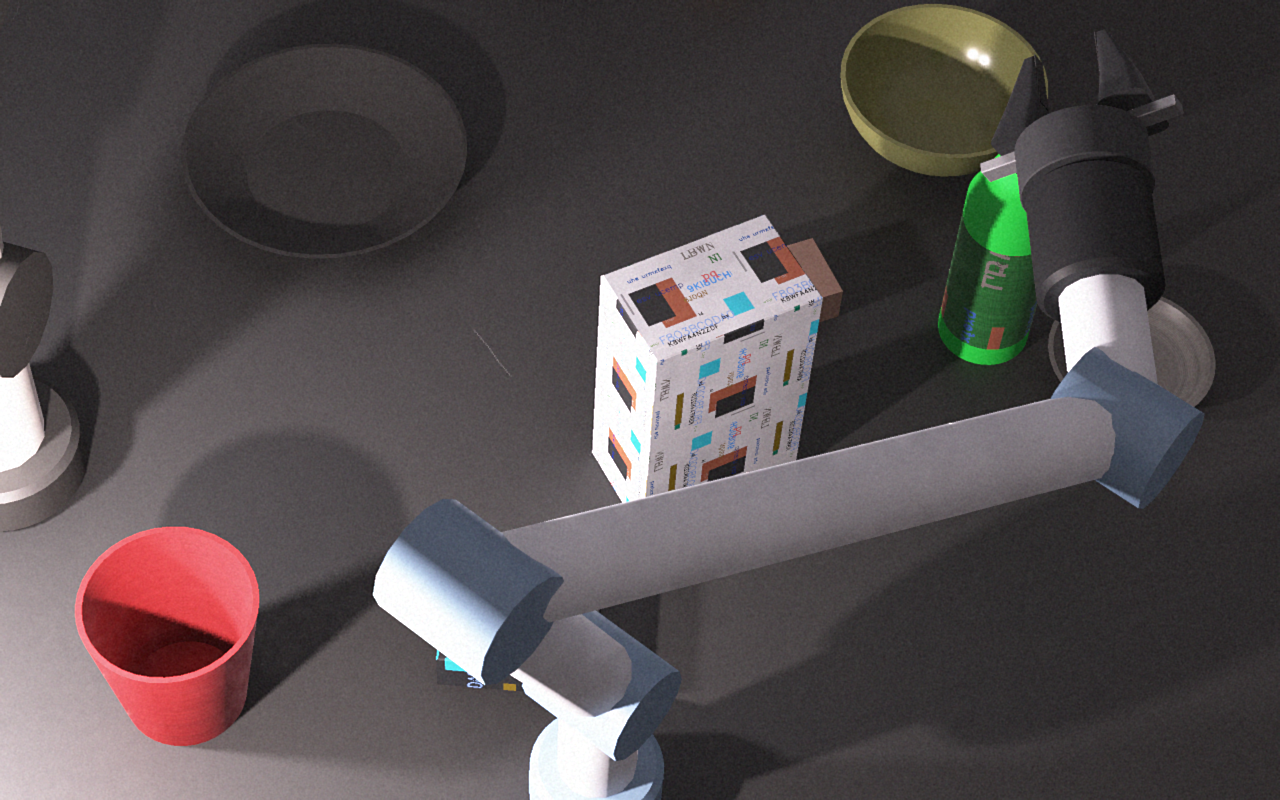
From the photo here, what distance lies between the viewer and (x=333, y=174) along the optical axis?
1.544 metres

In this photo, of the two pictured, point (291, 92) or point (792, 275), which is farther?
point (291, 92)

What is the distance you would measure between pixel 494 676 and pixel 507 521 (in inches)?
16.08

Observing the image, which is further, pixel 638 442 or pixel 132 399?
pixel 132 399

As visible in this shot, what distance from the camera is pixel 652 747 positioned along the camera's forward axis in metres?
1.291

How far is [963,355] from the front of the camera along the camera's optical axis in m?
1.485

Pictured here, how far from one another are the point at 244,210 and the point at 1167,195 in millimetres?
567

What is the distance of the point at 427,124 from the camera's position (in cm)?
155.8

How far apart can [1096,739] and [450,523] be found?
1.598 feet

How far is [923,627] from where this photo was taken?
138.0cm

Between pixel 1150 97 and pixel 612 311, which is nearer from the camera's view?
pixel 1150 97

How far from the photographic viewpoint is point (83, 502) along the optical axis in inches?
55.26

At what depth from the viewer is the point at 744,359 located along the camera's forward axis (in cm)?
131.3

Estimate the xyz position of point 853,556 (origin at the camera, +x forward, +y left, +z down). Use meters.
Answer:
(1.405, -0.119, 0.087)

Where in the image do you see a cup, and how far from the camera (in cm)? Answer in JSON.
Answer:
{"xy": [172, 630], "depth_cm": 134.2}

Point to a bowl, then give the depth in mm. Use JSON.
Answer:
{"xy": [932, 85], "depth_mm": 1605}

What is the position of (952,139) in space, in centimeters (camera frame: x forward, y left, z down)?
(158.2, -19.6, -16.3)

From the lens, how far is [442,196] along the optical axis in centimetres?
151.3

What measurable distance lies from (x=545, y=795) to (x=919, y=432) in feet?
1.005
